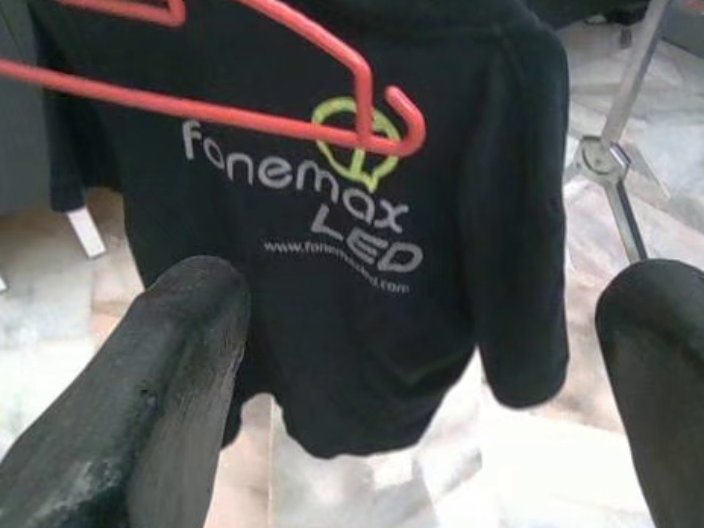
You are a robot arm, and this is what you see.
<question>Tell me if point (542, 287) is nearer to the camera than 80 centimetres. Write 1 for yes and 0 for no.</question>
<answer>1</answer>
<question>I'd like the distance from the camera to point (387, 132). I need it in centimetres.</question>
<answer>34.1 centimetres from the camera.</answer>
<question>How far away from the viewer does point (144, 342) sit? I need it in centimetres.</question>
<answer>7.4 centimetres.</answer>
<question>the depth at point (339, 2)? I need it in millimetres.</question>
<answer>The depth is 294 millimetres.</answer>
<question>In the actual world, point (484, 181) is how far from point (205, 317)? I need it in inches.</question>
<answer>roughly 10.8 inches</answer>
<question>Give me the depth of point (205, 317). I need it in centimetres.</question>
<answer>Roughly 8.1 centimetres.</answer>
